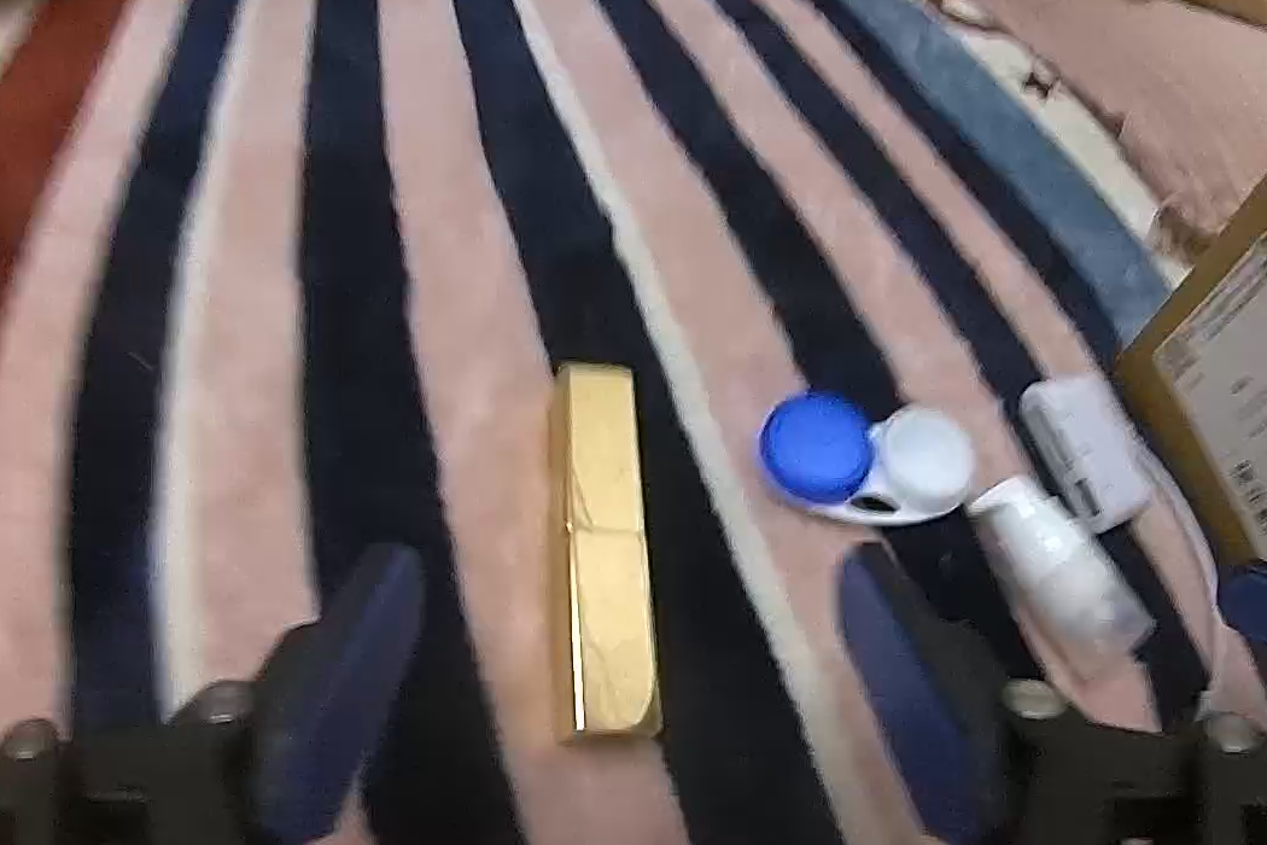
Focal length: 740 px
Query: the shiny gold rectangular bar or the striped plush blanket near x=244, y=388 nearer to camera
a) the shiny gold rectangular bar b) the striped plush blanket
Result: a) the shiny gold rectangular bar
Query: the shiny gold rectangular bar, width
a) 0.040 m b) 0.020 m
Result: b) 0.020 m
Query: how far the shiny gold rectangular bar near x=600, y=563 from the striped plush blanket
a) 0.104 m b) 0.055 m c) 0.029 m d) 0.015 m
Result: a) 0.104 m
